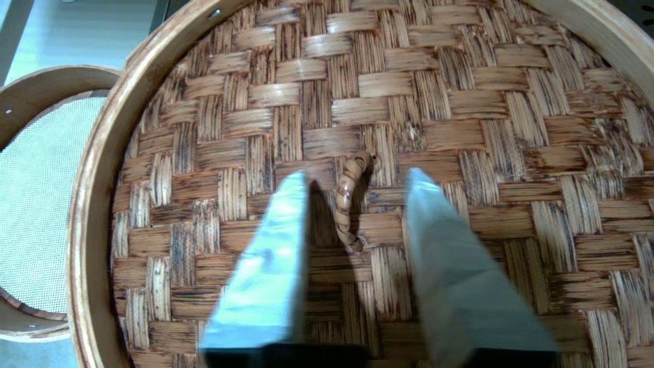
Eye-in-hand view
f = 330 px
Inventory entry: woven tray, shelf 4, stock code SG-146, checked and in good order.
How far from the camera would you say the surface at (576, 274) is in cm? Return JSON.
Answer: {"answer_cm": 12.6}
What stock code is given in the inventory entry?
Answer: SG-146
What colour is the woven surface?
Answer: The woven surface is a mix of brown and tan.
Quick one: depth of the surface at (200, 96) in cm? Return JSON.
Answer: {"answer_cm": 16.8}
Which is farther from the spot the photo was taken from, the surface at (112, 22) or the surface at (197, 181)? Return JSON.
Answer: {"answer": "surface at (112, 22)"}
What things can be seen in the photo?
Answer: There is a round woven tray with a small, thin brown segmented object on it, part of a round mesh sieve, and two gripper fingers.
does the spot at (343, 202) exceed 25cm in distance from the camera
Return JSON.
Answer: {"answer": false}
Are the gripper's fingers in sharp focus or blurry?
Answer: Blurry
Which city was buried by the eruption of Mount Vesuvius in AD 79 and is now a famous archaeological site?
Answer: The Roman city of Pompeii was buried by the eruption.
